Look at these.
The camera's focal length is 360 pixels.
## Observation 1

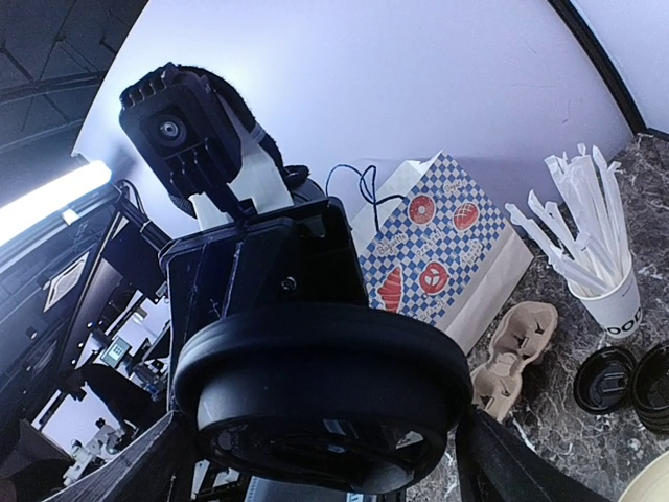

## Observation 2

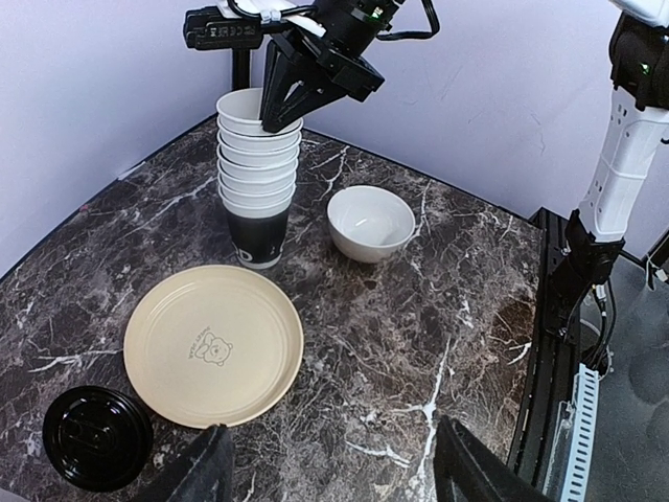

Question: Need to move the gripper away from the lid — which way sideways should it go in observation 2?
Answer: Right

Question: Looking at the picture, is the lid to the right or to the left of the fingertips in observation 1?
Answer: Right

